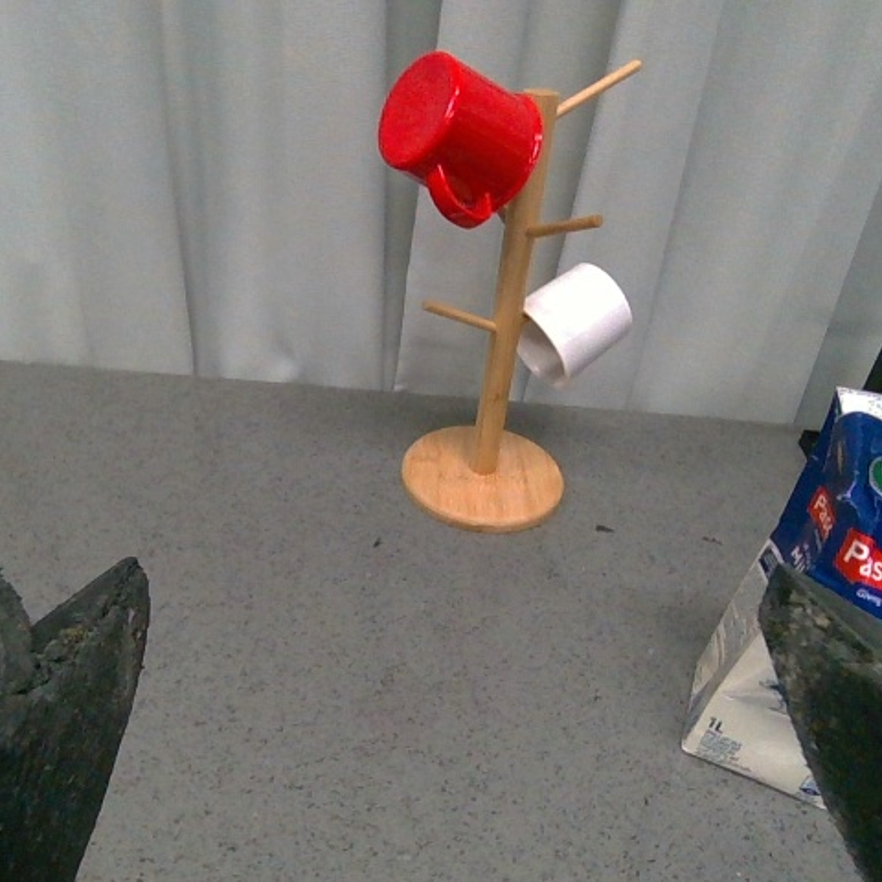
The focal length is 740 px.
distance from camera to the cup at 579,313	51.1 cm
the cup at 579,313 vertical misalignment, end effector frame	down 10.4 cm
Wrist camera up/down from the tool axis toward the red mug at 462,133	up
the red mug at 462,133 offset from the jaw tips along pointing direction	35.3 cm
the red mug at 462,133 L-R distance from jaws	right 3.4 cm
